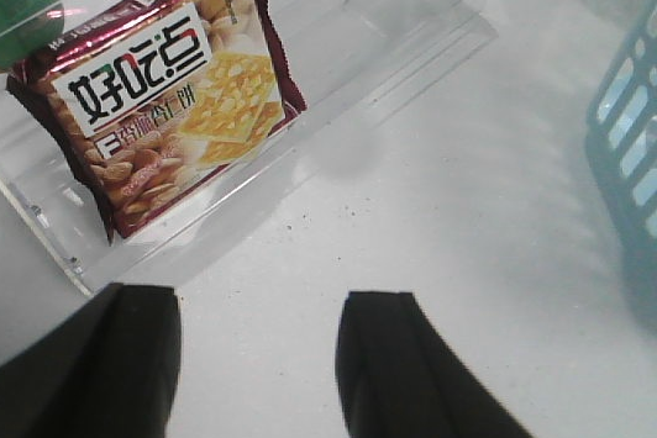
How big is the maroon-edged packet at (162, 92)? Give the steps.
True size ≈ 13.3 cm
Edge pixels: (64, 155), (270, 24)
Apparent size = √((270 − 64)² + (155 − 24)²) = 244 px
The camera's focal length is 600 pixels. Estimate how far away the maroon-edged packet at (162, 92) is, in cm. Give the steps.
Distance = focal length × true size / apparent size = 600 × 13.3 / 244 = 32.7 cm
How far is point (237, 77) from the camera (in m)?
0.34
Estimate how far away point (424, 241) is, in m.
0.37
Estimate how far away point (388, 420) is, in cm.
8.0
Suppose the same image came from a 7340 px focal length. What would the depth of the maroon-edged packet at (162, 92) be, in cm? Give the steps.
Distance = focal length × true size / apparent size = 7340 × 13.3 / 244 = 400.1 cm
